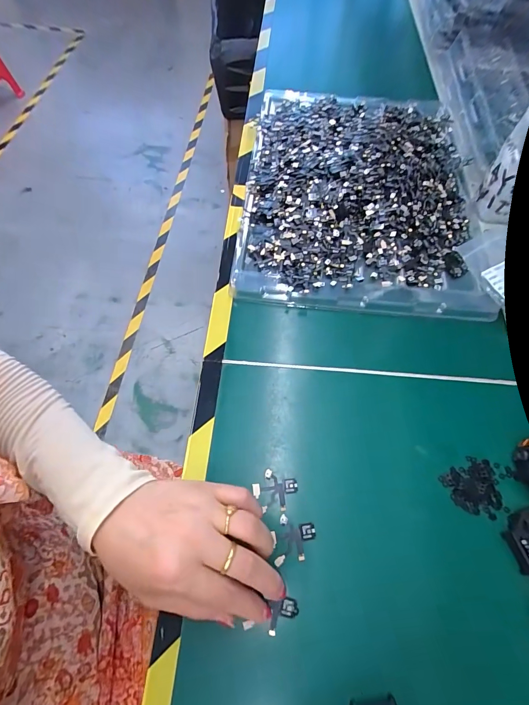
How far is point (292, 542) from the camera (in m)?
0.252
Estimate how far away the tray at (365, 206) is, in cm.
42.4
